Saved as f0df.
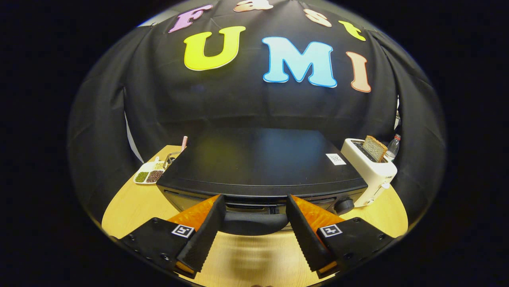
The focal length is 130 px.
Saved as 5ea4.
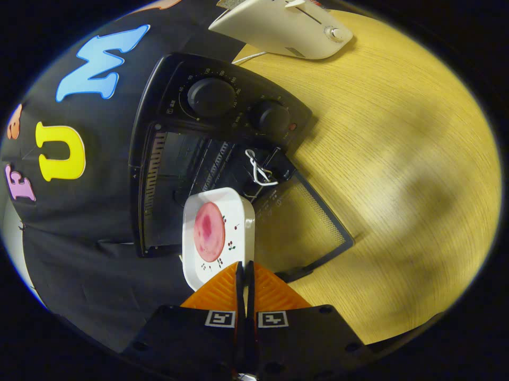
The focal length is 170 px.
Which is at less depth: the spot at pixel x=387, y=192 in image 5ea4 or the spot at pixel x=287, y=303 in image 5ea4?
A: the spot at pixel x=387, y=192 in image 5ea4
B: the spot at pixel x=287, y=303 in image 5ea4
B
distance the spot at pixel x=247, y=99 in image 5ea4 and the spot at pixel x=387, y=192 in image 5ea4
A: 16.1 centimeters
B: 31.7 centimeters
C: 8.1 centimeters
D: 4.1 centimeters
A
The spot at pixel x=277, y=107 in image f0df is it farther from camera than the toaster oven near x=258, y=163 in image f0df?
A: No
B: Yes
B
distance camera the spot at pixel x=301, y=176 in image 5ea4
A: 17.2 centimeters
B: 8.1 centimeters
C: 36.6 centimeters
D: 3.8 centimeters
A
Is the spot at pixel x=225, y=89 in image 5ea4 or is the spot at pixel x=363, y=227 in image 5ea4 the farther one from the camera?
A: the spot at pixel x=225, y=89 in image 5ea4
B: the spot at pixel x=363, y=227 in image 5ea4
B
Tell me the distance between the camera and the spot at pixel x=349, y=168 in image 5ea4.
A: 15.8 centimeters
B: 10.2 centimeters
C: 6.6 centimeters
A
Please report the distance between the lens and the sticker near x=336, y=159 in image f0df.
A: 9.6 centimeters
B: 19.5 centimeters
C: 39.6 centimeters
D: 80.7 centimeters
B
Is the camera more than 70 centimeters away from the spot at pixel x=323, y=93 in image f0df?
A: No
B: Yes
A
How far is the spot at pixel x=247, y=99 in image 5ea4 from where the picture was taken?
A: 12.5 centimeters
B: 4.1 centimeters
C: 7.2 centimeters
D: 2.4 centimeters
A
